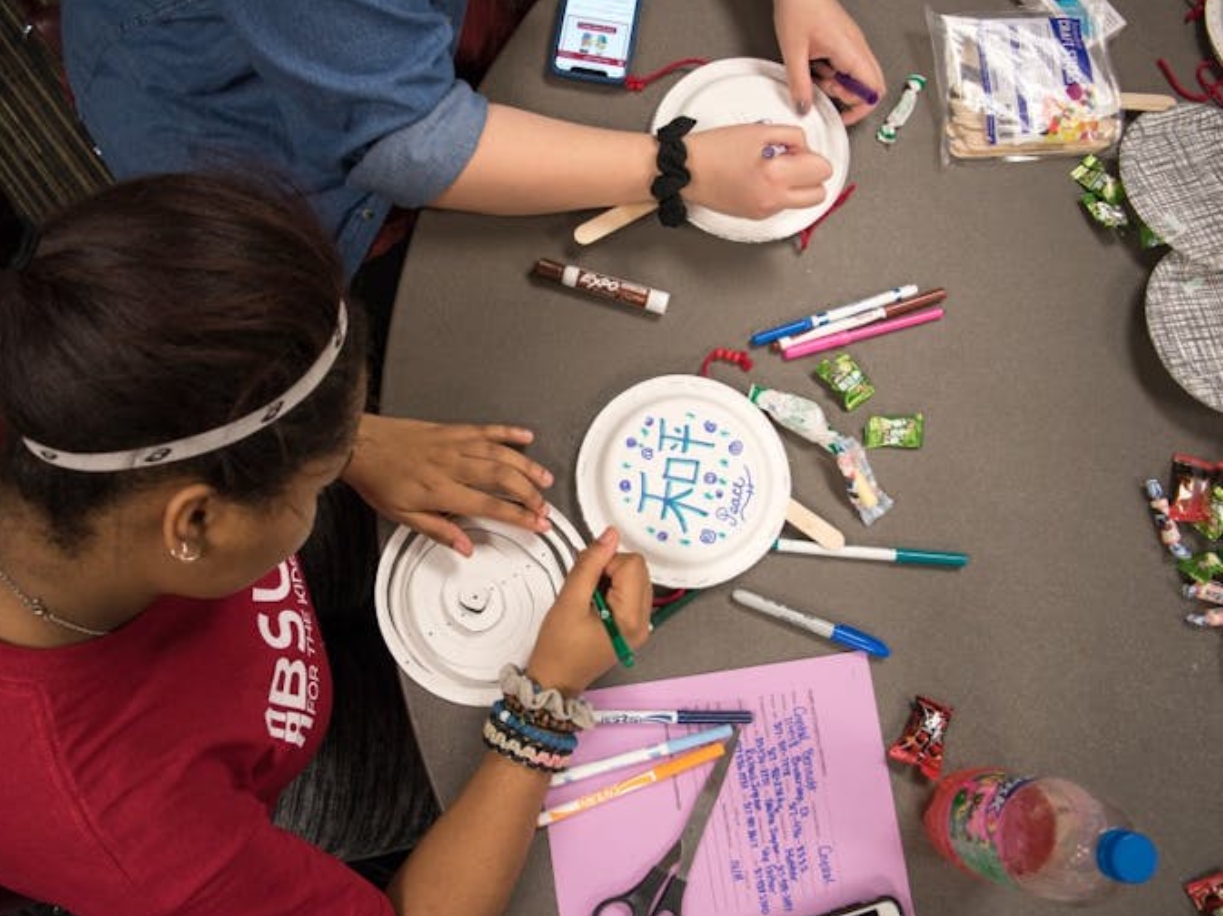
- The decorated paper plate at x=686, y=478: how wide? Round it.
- About 7 inches, judging by the image.
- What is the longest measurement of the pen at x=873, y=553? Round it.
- I'd put the pen at x=873, y=553 at 6 inches.
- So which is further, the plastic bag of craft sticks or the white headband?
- It would be the plastic bag of craft sticks.
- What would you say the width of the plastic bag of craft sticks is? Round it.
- Looks like 6 inches.
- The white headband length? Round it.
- Roughly 8 inches at its longest.
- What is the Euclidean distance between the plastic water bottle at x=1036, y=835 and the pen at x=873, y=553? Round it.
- I get 9 inches.
